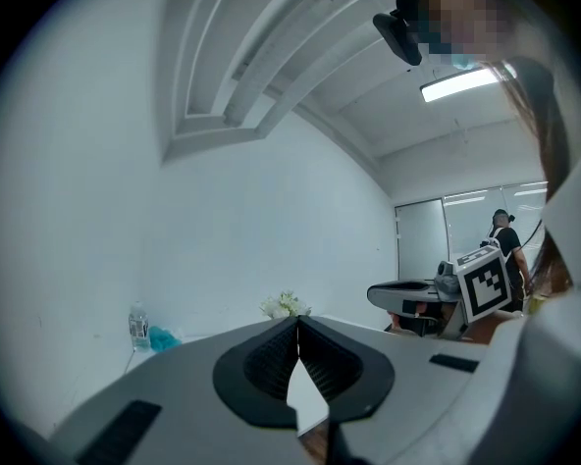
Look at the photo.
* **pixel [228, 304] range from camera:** 0.7 meters.
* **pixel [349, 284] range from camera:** 1.3 meters.
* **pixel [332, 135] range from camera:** 1.5 meters.
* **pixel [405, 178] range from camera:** 2.1 meters.
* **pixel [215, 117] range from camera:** 0.7 meters.
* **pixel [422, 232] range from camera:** 2.0 meters.
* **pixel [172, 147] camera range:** 0.6 meters.
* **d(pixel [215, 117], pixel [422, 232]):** 3.0 meters.
